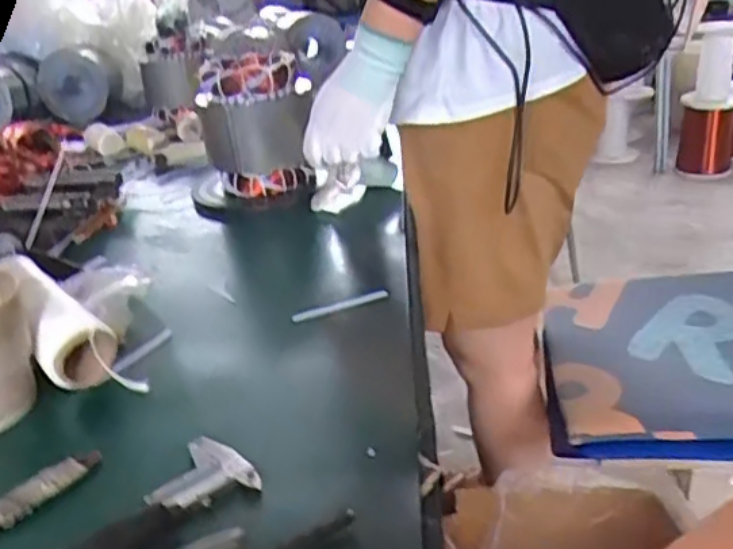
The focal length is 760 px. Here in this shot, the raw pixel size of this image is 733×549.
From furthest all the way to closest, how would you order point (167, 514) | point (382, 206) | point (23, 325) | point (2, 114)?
point (2, 114), point (382, 206), point (23, 325), point (167, 514)

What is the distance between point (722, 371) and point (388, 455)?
803 millimetres

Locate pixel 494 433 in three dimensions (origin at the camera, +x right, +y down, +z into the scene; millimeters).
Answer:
(216, 268, 1287)

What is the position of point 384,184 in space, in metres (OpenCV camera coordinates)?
(0.026, -0.130, 1.102)

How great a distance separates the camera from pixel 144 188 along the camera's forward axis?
4.206 feet

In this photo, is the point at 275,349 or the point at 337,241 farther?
the point at 337,241

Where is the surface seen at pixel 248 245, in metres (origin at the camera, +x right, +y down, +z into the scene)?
(-0.163, -0.040, 1.051)

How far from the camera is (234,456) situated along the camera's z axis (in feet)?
1.76

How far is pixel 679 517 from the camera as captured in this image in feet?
3.02

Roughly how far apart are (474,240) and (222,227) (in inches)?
13.63

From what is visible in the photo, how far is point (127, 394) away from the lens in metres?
0.65

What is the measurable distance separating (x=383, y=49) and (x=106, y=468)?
54.0 centimetres

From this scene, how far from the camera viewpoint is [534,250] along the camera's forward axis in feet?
3.61

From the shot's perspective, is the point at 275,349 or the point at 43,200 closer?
the point at 275,349

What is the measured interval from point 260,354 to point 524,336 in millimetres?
693

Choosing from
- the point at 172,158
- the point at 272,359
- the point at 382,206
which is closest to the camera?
the point at 272,359

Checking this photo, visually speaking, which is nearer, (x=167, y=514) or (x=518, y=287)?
(x=167, y=514)

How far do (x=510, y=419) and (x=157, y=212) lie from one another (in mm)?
658

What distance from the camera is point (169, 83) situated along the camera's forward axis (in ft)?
5.51

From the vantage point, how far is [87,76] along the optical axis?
183.3cm

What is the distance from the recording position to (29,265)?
2.435 feet

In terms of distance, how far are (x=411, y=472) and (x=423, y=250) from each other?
0.55 m

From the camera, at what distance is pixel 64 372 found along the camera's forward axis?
64.4cm
